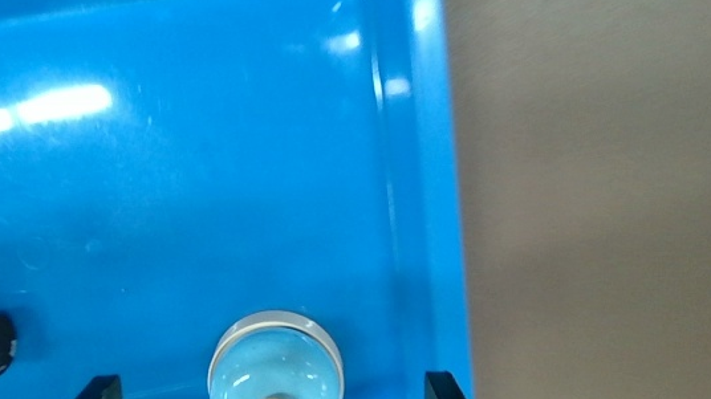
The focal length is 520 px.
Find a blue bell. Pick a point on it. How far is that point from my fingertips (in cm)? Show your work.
Where the fingertips would meet: pixel (273, 382), depth ≈ 16.4 cm
Blue bell: pixel (275, 383), depth ≈ 21.7 cm
Forward = object depth - fingertip depth = 21.7 - 16.4 = 5.3 cm
Right of the fingertips ≈ -0.3 cm
Down from the fingertips ≈ 2.0 cm
Distance = √(forward² + right² + down²) = √(5.3² + (-0.3)² + 2.0²) = 5.7 cm
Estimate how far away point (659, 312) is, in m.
0.243
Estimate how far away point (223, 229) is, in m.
0.241
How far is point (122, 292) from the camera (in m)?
0.247
